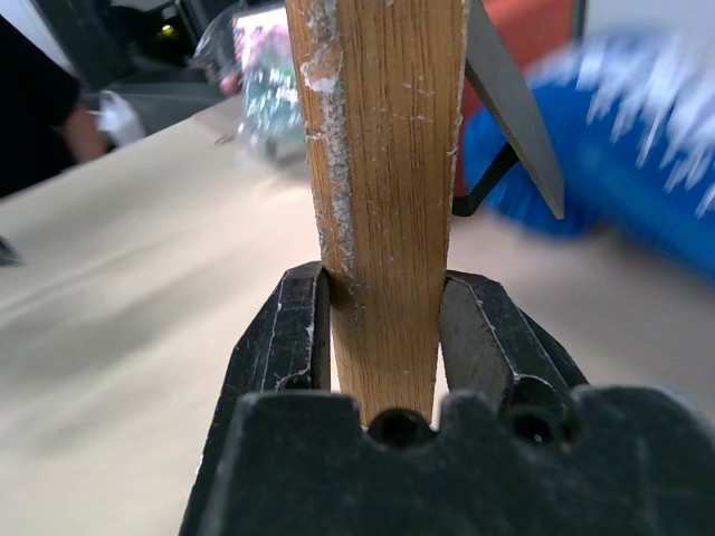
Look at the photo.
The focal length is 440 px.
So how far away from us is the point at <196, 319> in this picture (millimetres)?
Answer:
315 millimetres.
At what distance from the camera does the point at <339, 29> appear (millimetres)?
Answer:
71 millimetres.
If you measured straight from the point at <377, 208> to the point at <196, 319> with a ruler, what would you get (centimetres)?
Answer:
26.1 centimetres.
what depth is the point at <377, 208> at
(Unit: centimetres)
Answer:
8.8 centimetres.
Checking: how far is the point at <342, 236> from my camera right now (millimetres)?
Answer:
91 millimetres.
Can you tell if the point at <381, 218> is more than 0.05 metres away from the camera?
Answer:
Yep.
